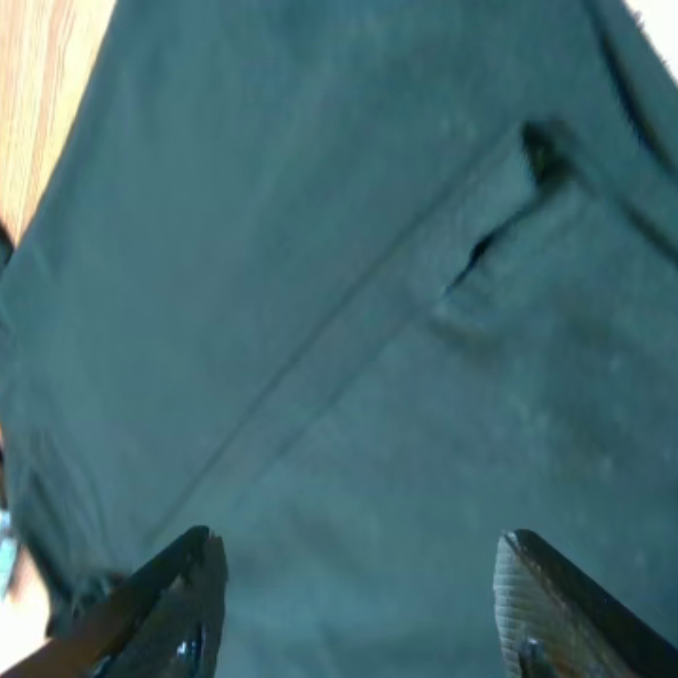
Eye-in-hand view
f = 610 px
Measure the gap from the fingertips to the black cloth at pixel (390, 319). about 10.5 cm
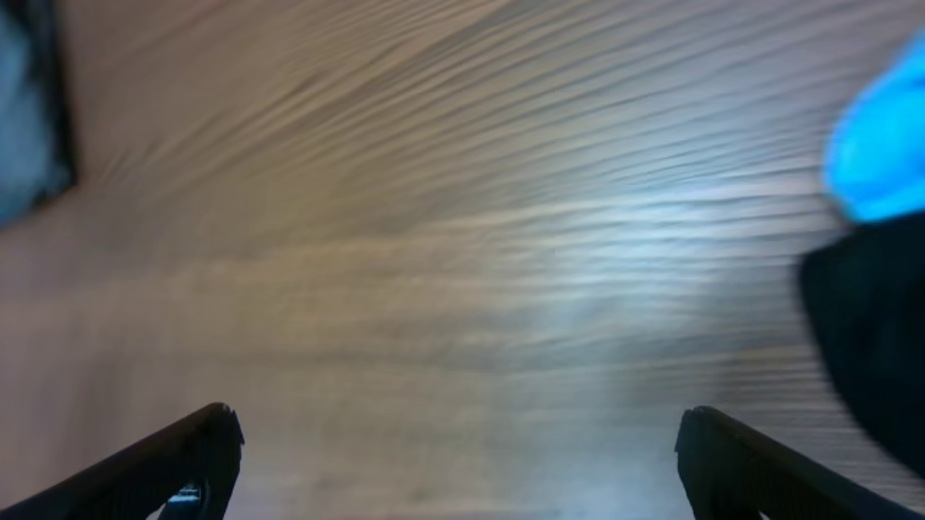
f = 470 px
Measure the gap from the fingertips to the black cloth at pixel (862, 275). about 18.2 cm
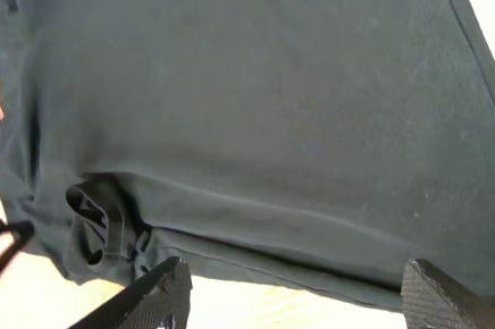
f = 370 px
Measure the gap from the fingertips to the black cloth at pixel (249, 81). about 21.2 cm
